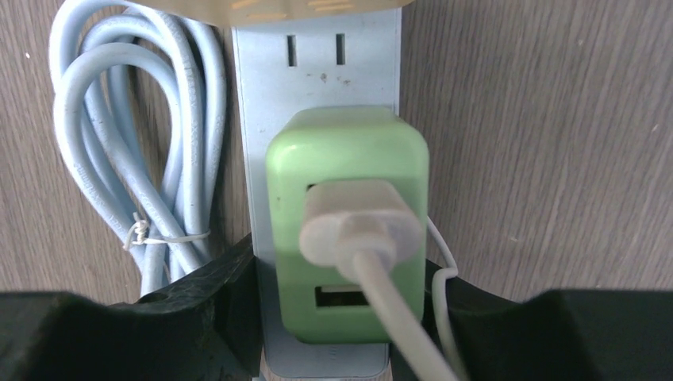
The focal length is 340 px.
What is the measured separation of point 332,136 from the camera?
2.86 inches

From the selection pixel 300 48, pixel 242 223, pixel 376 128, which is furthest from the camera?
pixel 242 223

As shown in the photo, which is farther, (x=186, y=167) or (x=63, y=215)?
(x=63, y=215)

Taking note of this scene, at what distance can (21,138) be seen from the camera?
0.495 feet

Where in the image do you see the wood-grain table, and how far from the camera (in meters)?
[555, 159], 0.137 meters

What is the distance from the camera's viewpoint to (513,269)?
155mm

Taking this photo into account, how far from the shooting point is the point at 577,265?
0.152m

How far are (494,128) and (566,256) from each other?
69 millimetres

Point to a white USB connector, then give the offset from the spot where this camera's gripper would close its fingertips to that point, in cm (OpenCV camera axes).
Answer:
(361,226), offset (0.8, -1.2, -8.6)

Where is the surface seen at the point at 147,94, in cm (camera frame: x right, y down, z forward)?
(-7.6, -4.2, 14.1)

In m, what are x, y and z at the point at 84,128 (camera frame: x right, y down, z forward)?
(-0.091, -0.024, 0.125)

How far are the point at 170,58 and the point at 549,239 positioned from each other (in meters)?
0.174

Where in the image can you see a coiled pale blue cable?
[135,151]

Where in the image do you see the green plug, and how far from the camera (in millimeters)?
[348, 151], 72 millimeters

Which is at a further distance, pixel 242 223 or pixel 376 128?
pixel 242 223

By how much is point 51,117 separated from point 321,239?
0.150 metres

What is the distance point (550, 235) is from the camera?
0.486ft

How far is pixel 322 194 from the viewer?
0.232 ft

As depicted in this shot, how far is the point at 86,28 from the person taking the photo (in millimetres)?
132

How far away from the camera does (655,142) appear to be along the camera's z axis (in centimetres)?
13.2
